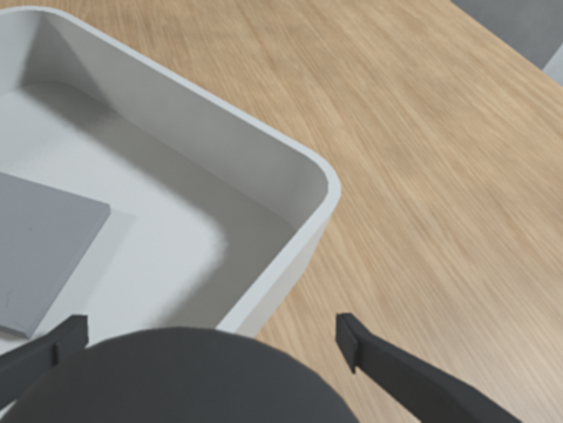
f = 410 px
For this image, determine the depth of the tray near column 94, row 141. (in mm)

Looks like 227mm.

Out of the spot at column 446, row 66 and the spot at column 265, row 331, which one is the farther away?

That's the spot at column 446, row 66.

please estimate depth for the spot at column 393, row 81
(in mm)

The depth is 353mm.

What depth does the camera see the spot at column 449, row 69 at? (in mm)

Its depth is about 389mm.

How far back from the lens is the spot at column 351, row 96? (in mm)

About 323mm.

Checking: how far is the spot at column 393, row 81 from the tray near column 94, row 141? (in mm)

About 247mm.

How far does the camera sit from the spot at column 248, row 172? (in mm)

It's roughly 214mm from the lens.

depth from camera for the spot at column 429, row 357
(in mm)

About 189mm from the camera.

